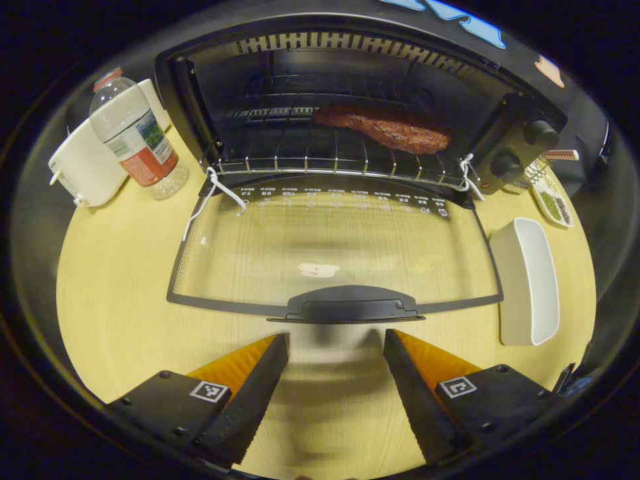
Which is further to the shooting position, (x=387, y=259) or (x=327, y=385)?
(x=387, y=259)

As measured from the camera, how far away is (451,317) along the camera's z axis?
0.509 ft

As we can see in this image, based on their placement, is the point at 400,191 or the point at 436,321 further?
the point at 400,191

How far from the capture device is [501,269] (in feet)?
0.54

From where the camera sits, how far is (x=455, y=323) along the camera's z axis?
153 mm

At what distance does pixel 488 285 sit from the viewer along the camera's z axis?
0.16m

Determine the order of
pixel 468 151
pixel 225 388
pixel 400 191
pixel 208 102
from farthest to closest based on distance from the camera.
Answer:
1. pixel 400 191
2. pixel 468 151
3. pixel 208 102
4. pixel 225 388

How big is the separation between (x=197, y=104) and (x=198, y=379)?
7.88 inches

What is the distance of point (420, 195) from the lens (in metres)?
0.21

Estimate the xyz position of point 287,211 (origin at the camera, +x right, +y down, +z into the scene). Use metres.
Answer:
(-0.031, -0.032, 0.202)

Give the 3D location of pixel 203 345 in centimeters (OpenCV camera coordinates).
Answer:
(-10.3, 10.2, 14.2)

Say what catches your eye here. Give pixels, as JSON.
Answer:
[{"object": "table", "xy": [115, 313]}, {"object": "knobs", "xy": [539, 135]}, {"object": "wire rack", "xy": [329, 157]}, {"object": "door handle", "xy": [347, 307]}, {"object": "electric oven", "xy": [369, 101]}]

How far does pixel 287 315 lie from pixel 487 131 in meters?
0.24

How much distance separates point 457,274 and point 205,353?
24.6cm

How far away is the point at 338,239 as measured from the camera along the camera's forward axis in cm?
19.0

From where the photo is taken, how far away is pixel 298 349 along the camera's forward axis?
0.15 m

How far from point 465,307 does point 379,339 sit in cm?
9.0

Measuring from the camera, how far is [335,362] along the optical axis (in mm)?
141
